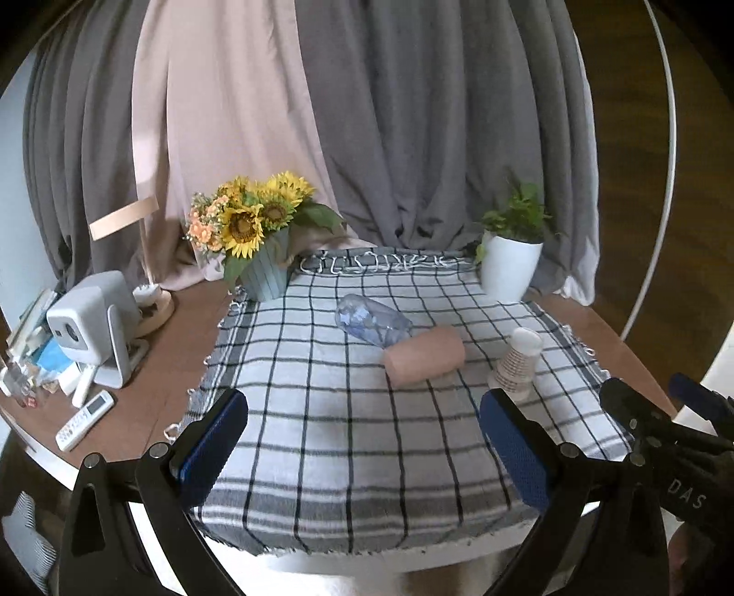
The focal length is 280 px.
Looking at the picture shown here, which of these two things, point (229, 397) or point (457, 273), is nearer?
point (229, 397)

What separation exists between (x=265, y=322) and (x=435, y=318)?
13.38 inches

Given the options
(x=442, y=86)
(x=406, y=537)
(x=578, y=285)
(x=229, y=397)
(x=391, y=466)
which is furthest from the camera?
(x=578, y=285)

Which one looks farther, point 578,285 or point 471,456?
point 578,285

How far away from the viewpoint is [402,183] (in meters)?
0.62

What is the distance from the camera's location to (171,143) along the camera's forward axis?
48.1 cm

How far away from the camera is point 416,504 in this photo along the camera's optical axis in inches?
9.92

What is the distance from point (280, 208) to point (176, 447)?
474 mm

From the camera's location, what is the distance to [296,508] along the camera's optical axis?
0.25 m

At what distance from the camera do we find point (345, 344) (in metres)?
0.49

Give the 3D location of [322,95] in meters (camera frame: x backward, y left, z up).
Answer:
(-0.512, 0.097, 0.504)

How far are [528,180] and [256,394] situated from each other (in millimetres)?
721

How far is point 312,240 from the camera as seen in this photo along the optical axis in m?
0.70

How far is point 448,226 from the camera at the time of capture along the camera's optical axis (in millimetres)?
657

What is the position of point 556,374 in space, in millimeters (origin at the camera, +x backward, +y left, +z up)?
(-399, -336, -111)

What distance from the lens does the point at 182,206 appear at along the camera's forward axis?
0.58 metres

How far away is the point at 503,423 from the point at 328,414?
1.028ft

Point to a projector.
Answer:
(92, 326)
